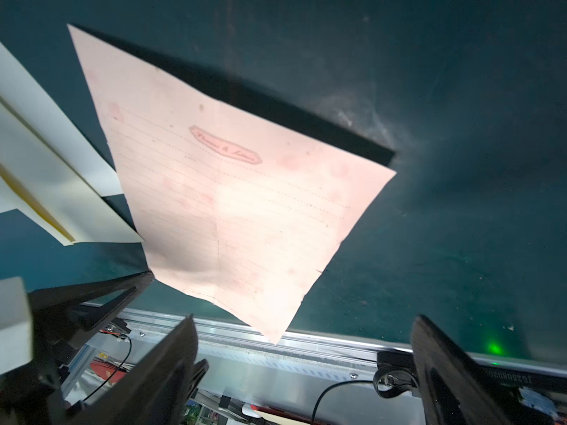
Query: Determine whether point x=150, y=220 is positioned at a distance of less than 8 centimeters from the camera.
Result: nope
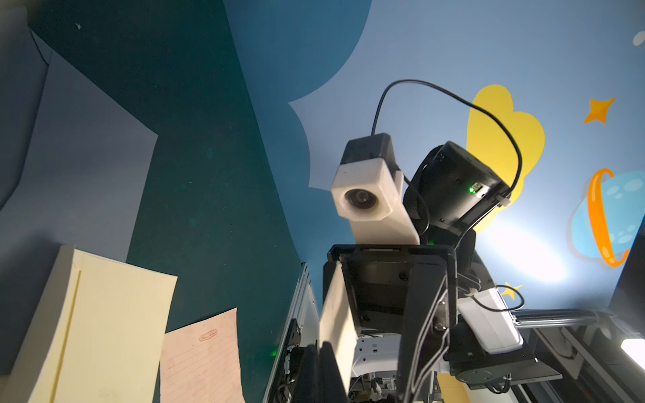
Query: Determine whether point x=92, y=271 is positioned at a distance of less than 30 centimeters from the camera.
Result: yep
